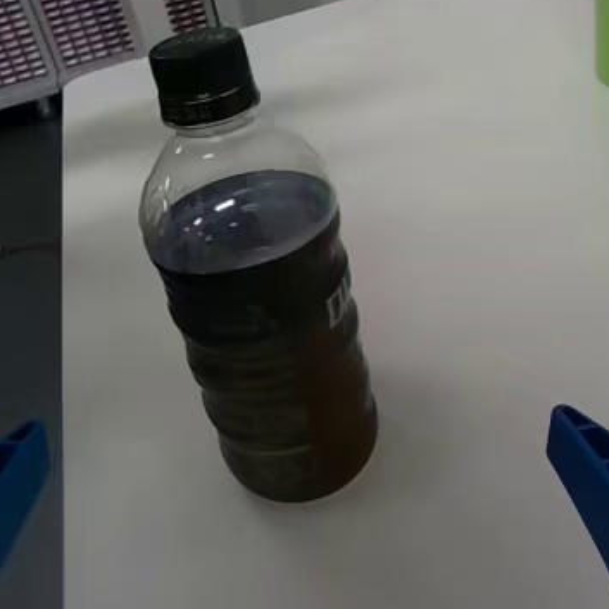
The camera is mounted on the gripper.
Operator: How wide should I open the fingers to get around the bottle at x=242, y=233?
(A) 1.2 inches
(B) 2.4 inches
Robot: (B) 2.4 inches
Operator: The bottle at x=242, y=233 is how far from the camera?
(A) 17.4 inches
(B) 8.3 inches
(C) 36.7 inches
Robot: (B) 8.3 inches
